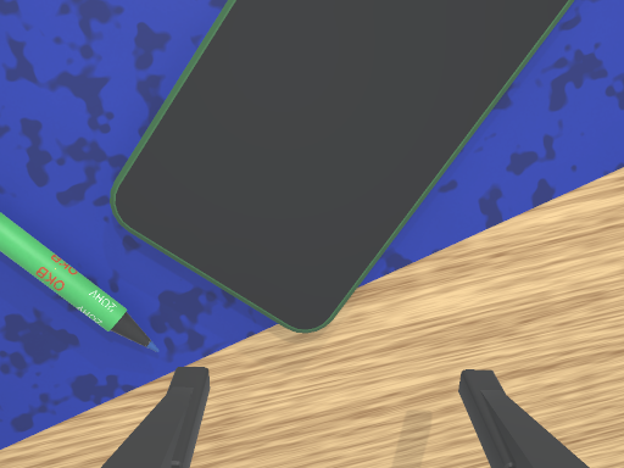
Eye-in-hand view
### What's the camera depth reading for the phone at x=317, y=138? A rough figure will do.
about 144 millimetres

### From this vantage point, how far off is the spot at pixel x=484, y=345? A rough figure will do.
about 174 millimetres

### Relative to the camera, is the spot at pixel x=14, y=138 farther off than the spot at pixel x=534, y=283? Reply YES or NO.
NO

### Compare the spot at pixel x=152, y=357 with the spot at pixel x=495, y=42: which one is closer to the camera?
the spot at pixel x=495, y=42

